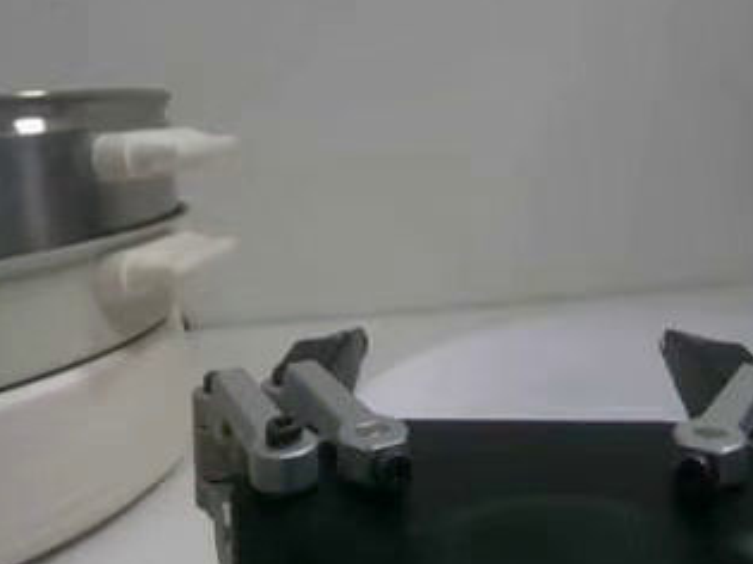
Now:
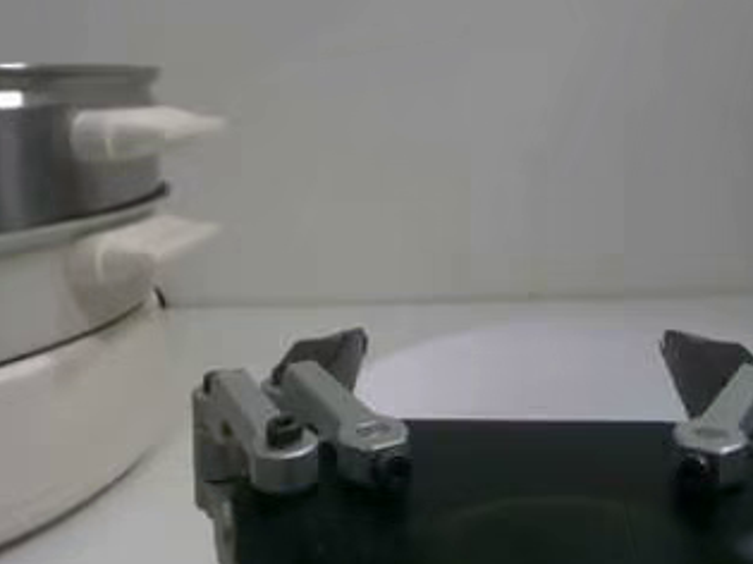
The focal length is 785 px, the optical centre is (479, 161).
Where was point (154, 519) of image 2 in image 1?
[185, 526]
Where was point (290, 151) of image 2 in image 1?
[300, 165]
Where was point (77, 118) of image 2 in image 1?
[96, 141]
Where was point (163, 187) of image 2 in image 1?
[181, 206]
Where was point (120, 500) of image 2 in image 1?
[155, 507]
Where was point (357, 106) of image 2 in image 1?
[363, 117]
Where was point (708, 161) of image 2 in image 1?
[710, 152]
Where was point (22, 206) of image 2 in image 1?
[48, 227]
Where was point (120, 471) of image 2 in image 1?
[153, 479]
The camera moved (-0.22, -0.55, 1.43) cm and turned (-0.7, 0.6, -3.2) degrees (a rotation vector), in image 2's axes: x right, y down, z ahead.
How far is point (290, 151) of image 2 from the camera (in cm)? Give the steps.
Same point in image 1: (300, 165)
Lens distortion: small
Corrected for the turn = (300, 165) rotated by (0.7, -0.6, 3.2) degrees = (292, 145)
Disparity in y = 145 − 151 = -6 px, too small to triangulate
Depth ≈ 73.3 cm
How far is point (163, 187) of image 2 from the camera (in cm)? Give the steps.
Same point in image 1: (181, 206)
Lens distortion: small
Corrected for the turn = (181, 206) rotated by (0.7, -0.6, 3.2) degrees = (170, 180)
Disparity in x = 170 − 163 = 7 px, too small to triangulate
Depth ≈ 44.8 cm
